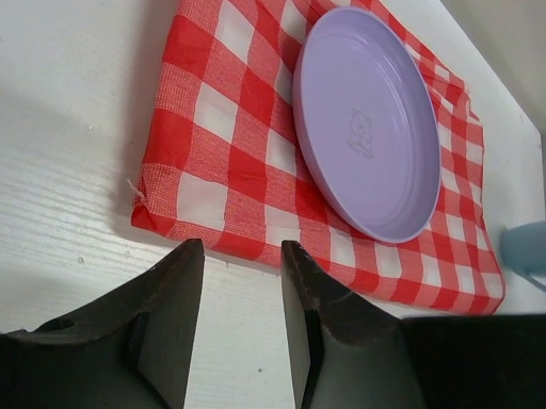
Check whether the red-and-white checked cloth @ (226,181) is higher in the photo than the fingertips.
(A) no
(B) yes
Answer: (B)
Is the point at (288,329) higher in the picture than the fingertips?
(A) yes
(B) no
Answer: (B)
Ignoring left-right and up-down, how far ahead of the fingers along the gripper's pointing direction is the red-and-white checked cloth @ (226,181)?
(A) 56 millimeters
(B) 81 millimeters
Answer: (B)
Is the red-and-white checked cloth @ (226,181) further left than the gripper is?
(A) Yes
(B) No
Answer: (A)
